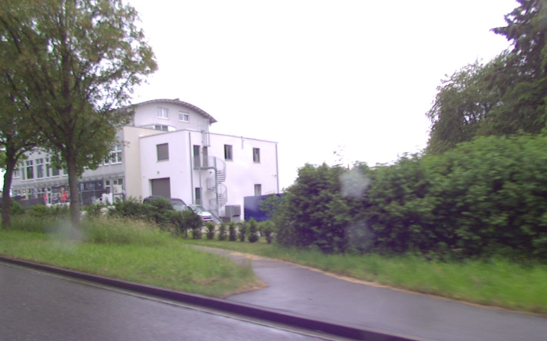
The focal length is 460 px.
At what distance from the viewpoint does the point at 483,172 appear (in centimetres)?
938

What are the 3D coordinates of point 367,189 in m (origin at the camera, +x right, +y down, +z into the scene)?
(2.42, 0.48, 11.68)

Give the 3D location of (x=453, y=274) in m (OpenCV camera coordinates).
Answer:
(2.82, 1.58, 6.96)

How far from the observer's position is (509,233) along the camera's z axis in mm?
9122

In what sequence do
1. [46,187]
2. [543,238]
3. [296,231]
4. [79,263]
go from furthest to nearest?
[46,187]
[296,231]
[79,263]
[543,238]

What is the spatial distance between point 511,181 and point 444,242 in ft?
5.99

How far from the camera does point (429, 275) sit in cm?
697

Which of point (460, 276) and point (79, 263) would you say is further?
point (79, 263)

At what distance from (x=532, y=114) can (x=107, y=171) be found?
4125 cm

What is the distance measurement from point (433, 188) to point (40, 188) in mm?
59431

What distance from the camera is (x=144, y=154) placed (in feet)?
165

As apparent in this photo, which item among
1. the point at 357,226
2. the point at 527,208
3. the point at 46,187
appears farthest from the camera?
the point at 46,187

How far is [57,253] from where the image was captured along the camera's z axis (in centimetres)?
1228

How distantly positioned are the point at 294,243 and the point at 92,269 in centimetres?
577

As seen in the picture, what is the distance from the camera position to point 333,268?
29.6 feet

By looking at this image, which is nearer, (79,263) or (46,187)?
(79,263)

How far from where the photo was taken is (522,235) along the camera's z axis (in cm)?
903

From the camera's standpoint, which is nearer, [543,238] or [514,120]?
[543,238]

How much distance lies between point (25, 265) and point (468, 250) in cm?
1148

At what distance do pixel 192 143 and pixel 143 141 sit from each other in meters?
6.52

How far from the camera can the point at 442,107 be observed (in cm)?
5764

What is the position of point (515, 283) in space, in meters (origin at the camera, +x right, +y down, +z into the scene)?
(3.22, 1.46, 5.90)

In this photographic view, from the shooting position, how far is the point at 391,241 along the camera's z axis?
1070 cm
